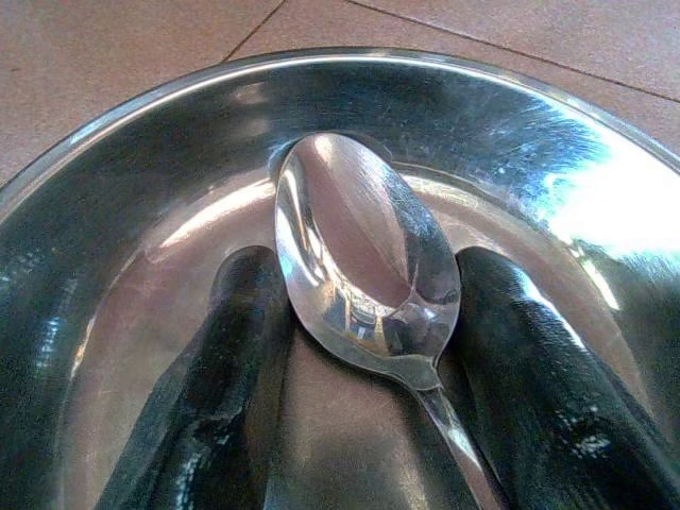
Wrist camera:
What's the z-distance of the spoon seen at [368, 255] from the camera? From the lens, the spoon seen at [368, 255] is about 10.0 cm away.
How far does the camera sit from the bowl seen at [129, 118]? The bowl seen at [129, 118] sits 10.4 cm from the camera.
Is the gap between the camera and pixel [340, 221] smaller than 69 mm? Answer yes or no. No
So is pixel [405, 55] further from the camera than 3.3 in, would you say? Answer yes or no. Yes
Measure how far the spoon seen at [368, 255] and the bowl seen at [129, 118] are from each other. The straight-line distance between the spoon seen at [368, 255] and the bowl seen at [129, 118] is 6.7 cm.
